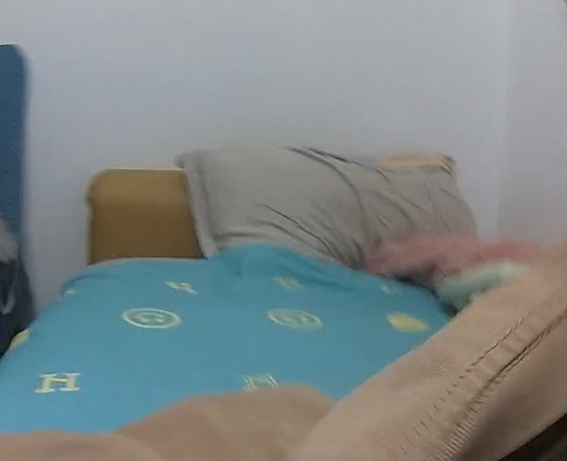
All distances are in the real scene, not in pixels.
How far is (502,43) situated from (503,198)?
1.515 feet

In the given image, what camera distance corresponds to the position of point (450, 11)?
1311 mm

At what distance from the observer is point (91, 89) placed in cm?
119.7

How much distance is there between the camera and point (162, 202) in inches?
43.54

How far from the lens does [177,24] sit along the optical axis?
1.208 metres

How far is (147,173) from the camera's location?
46.37 inches

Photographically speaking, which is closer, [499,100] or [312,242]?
[312,242]

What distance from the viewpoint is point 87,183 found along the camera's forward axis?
1.219 metres

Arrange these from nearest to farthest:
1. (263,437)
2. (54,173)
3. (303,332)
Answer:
1. (263,437)
2. (303,332)
3. (54,173)

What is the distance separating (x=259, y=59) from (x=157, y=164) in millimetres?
367

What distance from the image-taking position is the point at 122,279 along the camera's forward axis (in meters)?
0.837

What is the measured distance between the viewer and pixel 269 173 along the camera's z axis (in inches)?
43.66

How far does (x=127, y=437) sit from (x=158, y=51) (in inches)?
42.36

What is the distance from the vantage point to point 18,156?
116.6 centimetres

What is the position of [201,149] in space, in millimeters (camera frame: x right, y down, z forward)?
(-196, -203, 1252)

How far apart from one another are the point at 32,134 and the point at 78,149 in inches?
5.23

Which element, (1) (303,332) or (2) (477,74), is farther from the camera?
(2) (477,74)

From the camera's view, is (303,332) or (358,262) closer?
(303,332)

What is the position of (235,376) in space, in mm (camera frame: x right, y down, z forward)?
(-49, 151, 514)

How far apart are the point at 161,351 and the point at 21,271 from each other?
0.739 metres

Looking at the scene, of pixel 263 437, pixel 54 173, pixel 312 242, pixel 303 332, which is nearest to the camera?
pixel 263 437

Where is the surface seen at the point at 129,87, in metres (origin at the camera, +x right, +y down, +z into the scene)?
(-0.366, -0.368, 1.208)

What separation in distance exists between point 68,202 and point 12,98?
316mm
